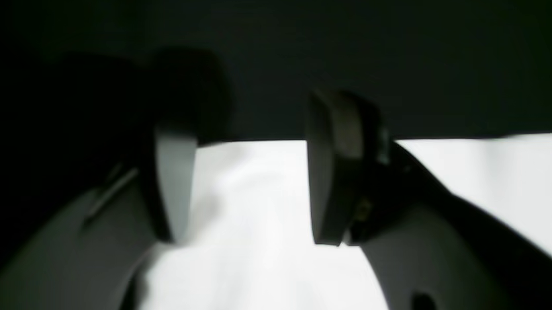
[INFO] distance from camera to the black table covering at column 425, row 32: 21.0 cm
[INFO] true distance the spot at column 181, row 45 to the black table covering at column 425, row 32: 14.2 cm
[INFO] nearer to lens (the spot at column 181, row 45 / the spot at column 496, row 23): the spot at column 181, row 45
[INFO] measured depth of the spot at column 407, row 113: 20.2 cm
